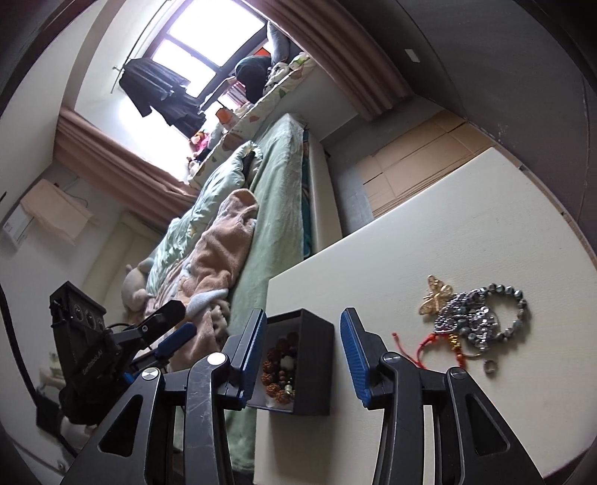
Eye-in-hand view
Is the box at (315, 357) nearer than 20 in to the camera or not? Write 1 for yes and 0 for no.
1
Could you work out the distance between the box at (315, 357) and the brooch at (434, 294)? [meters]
About 0.137 m.
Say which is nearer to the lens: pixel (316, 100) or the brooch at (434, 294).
The brooch at (434, 294).
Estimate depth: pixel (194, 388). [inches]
About 2.3 in.
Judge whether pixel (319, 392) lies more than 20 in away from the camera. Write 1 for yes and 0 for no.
0
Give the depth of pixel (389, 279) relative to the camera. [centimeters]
About 24.9 cm.
